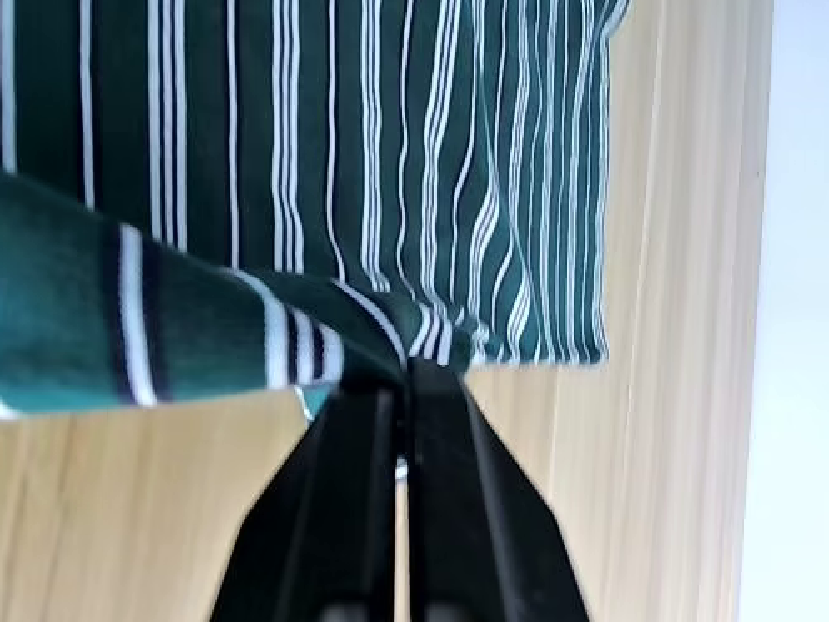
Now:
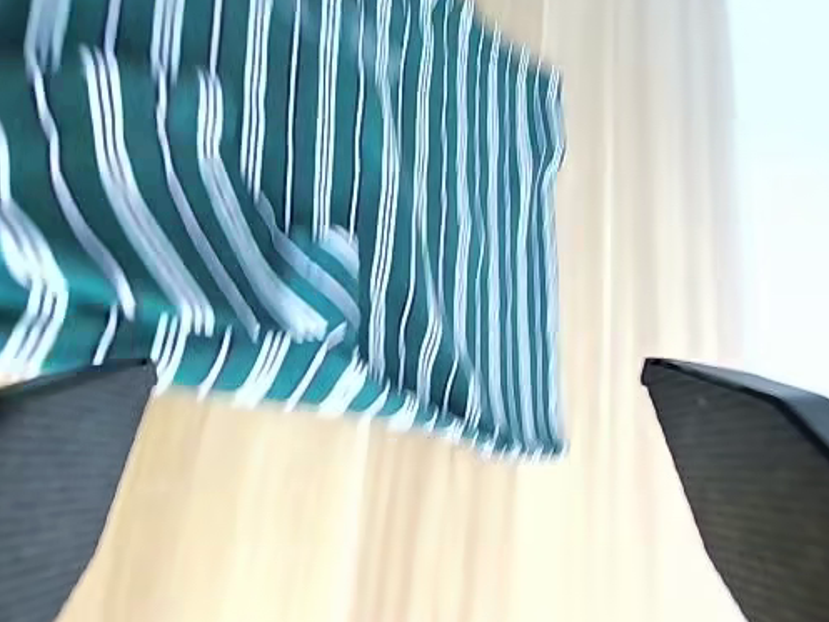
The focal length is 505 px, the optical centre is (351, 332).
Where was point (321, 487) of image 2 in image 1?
hidden
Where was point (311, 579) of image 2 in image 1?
hidden
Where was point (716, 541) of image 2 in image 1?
on the gripper
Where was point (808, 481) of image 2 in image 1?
on the gripper
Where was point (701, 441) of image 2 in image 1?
on the gripper
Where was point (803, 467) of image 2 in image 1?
on the gripper
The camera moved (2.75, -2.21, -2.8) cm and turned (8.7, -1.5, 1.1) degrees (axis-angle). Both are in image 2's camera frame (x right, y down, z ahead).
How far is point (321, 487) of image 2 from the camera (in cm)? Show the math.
Match in image 1: hidden, so can't triangulate
Depth by eye ≈ 24.2 cm
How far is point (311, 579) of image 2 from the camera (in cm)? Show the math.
Match in image 1: hidden, so can't triangulate
Depth by eye ≈ 23.4 cm
